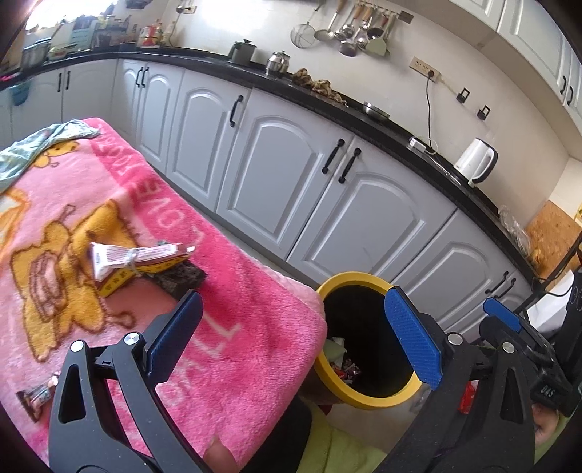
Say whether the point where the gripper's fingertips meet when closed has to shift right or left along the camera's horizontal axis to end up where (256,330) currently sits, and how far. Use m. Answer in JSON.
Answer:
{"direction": "left", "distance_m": 0.036}

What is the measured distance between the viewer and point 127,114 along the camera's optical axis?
100.7 cm

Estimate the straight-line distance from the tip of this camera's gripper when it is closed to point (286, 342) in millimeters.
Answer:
129

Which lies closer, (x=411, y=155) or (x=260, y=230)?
(x=411, y=155)

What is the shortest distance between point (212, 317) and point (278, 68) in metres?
1.080

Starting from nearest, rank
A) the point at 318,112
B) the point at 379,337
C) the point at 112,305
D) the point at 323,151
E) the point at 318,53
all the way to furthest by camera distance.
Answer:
the point at 112,305 < the point at 379,337 < the point at 318,112 < the point at 323,151 < the point at 318,53

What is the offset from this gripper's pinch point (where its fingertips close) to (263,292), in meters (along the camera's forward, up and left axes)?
(0.132, -0.039, 0.033)

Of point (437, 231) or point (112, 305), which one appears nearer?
point (112, 305)

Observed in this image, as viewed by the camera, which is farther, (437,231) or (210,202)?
(210,202)

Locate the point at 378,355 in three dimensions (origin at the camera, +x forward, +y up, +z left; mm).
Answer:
(447, -296, -209)

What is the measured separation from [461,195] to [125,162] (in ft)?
2.754

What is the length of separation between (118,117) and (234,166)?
1154mm

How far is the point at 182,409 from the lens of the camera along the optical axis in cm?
13.1

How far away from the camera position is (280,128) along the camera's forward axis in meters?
0.694

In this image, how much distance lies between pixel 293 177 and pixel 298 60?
820mm

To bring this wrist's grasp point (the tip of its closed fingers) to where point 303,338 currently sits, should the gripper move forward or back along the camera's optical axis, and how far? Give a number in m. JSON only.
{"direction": "forward", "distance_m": 0.103}

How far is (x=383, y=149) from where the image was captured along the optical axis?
0.582m

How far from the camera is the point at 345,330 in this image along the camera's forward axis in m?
0.504

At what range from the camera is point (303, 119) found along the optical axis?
64.8 cm

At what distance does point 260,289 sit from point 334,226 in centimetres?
55.8

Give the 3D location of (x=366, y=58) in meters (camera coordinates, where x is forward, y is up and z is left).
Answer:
(0.862, 0.905, -0.392)

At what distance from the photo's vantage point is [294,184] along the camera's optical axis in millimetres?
774

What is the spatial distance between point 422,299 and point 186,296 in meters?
0.900

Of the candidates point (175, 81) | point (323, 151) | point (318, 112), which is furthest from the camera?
point (175, 81)

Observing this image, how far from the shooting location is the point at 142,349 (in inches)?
2.42

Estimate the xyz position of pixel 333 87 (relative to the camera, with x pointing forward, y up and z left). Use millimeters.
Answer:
(1012, 776, -225)

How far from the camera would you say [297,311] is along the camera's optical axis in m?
0.258
